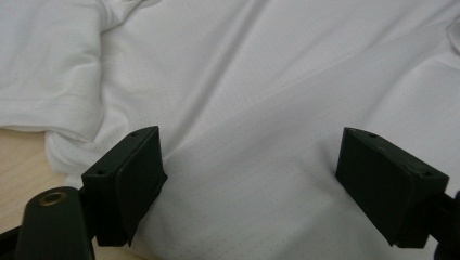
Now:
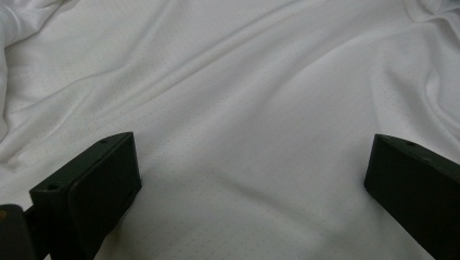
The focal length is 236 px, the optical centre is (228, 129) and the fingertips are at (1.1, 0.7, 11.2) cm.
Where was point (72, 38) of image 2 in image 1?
[154, 32]
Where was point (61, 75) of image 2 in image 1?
[145, 65]
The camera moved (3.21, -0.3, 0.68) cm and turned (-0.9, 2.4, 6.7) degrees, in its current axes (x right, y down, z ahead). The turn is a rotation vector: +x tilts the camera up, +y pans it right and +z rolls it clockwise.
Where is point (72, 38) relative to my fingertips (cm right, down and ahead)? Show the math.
In image 1: (154, 32)
Lens distortion: small
With the camera's turn undone = (154, 32) rotated by (0.9, -2.4, -6.7) degrees = (131, 36)
Shift in x = 131 − 72 = 59 px
Pixels from centre = 131 − 228 = -97 px
Depth = (focal length × move right − pixels from centre × move ahead) / shift = (236 × 3.21 − (-97) × 0.68) / 59 = (757.56 − (-65.96)) / 59 = 823.52 / 59 = 14.0 cm
Right of the camera ≈ -9.4 cm
Down from the camera ≈ -5.5 cm
Offset = (right, down, depth) − fingertips = (-9.4, -5.5, 14.0) − (1.1, 0.7, 11.2) = (-10.5, -6.2, 2.8) cm
Between the fingers? no
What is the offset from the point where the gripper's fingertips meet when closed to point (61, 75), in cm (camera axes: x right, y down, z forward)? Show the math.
In image 1: (145, 65)
Lens distortion: small
With the camera's turn undone = (145, 65) rotated by (0.9, -2.4, -6.7) degrees = (126, 71)
Shift in x = 126 − 61 = 65 px
Pixels from centre = 126 − 228 = -102 px
Depth = (focal length × move right − pixels from centre × move ahead) / shift = (236 × 3.21 − (-102) × 0.68) / 65 = (757.56 − (-69.36)) / 65 = 826.92 / 65 = 12.7 cm
Right of the camera = (x − centre x) × depth / focal length = (61 − 228) × 12.7 / 236 = -9.0 cm
Down from the camera = (y − centre y) × depth / focal length = (75 − 129) × 12.7 / 236 = -2.9 cm
Offset = (right, down, depth) − fingertips = (-9.0, -2.9, 12.7) − (1.1, 0.7, 11.2) = (-10.1, -3.6, 1.5) cm
Between the fingers? no
